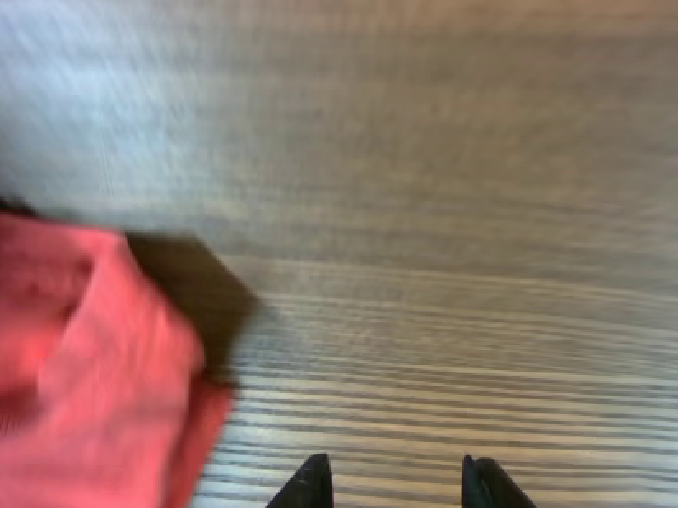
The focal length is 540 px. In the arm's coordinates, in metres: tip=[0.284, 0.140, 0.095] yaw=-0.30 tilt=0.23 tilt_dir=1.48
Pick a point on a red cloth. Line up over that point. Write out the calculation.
Red cloth: at (55, 420)
Going straight down, the gripper lands at: (425, 321)
Offset right in the picture ≈ -0.136 m
Offset up in the picture ≈ -0.036 m
Picture right, in the arm's axes = (cos(yaw), sin(yaw)) = (cos(-0.30), sin(-0.30)) = (0.955, -0.296)
Picture up, in the arm's axes = (-sin(yaw), cos(yaw)) = (0.296, 0.955)
Move = offset right × picture right + offset up × picture up = -0.136 × (0.955, -0.296) + (-0.036) × (0.296, 0.955) = (-0.141, 0.006) m
Goal = tip + move = (0.284, 0.140) + (-0.141, 0.006) = (0.143, 0.146) m
Length of the move = √((-0.141)² + 0.006²) = 0.141 m
Lined up before the move (within 0.02 m)? 0.141 ≥ 0.02, so no
